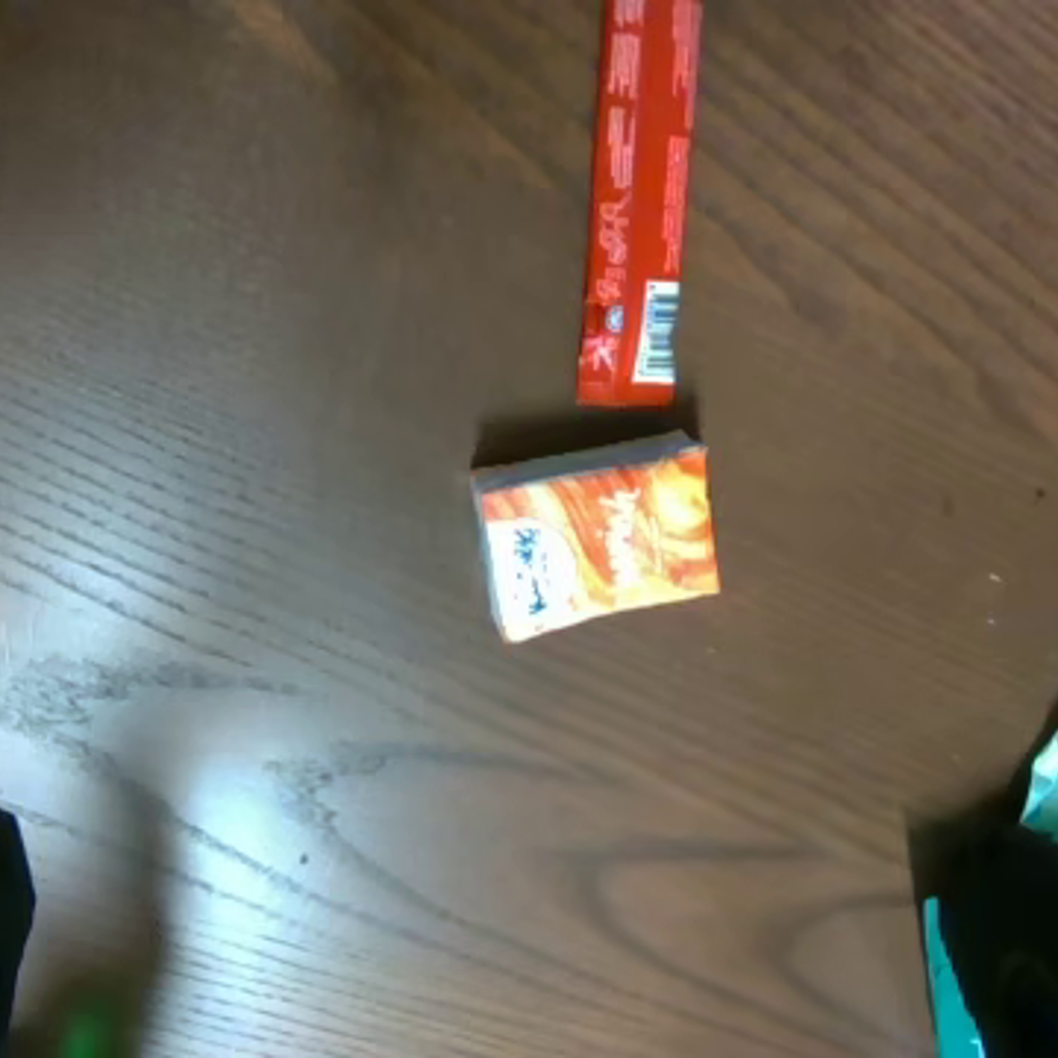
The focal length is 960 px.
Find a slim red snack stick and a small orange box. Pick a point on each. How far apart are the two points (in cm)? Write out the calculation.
Slim red snack stick: at (662, 57), depth ≈ 28.2 cm
Small orange box: at (598, 515), depth ≈ 29.6 cm
Difference across the image ≈ 13.7 cm
Depth difference = 29.6 - 28.2 = 1.4 cm
Total distance = √(difference across the image² + depth difference²) = √(13.7² + 1.4²) = 13.8 cm
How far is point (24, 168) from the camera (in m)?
0.270
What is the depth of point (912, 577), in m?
0.357
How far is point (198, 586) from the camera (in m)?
0.311
